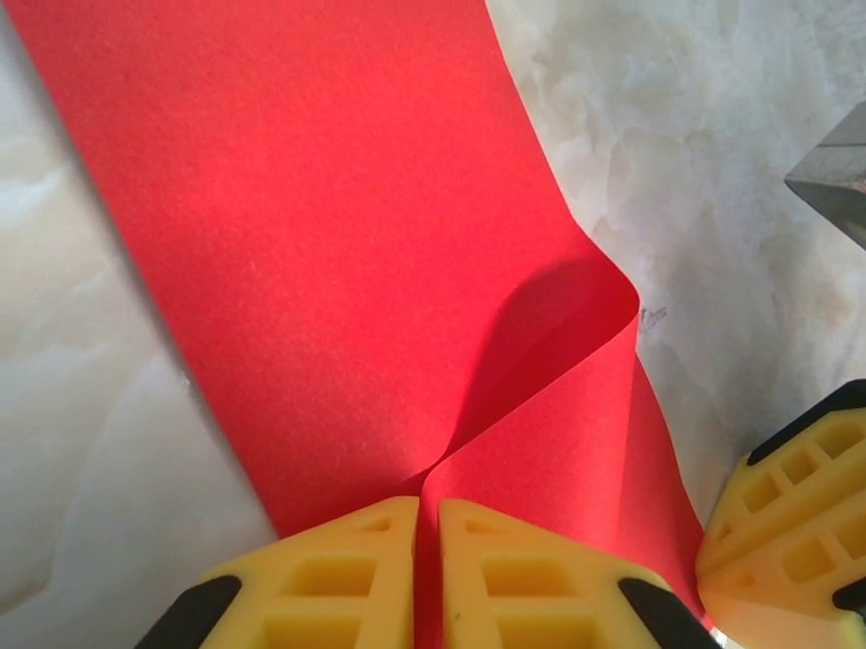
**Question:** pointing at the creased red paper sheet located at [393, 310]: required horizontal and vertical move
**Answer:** Left: 7 mm, up: 31 mm

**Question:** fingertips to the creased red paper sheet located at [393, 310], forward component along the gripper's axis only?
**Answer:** 22 mm

